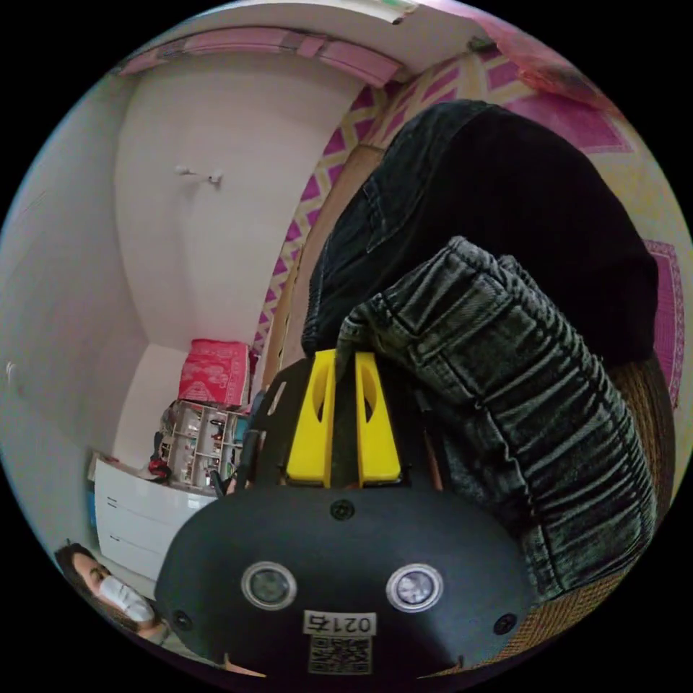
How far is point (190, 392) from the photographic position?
2.800m

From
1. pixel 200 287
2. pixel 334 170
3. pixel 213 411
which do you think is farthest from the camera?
pixel 213 411

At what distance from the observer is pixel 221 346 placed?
3.258 meters

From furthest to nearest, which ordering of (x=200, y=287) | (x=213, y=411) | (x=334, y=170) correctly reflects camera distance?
(x=213, y=411)
(x=200, y=287)
(x=334, y=170)

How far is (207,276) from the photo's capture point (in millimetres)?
2221

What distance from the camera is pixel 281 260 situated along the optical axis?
7.209 feet

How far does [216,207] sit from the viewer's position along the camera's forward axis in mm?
1552

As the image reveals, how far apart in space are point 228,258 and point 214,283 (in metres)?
0.484

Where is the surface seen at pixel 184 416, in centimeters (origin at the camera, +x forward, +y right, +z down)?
(296.4, -307.6, 119.5)

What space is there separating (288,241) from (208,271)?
1.188 meters

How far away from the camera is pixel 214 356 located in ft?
10.348

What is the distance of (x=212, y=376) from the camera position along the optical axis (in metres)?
3.031

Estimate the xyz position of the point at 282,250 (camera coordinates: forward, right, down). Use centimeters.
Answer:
(209.7, -76.4, -115.2)

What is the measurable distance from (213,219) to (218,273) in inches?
29.14

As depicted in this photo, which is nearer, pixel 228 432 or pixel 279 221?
pixel 279 221

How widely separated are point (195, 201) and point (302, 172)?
3.929 feet

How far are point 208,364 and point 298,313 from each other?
300.3 centimetres

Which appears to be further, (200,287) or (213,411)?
(213,411)

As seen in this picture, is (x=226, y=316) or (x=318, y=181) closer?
(x=318, y=181)

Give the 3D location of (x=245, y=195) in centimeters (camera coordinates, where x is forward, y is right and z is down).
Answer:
(153.2, -104.6, -156.0)

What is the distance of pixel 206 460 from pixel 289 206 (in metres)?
4.162

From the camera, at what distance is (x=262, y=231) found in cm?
189.1

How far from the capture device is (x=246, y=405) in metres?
3.088
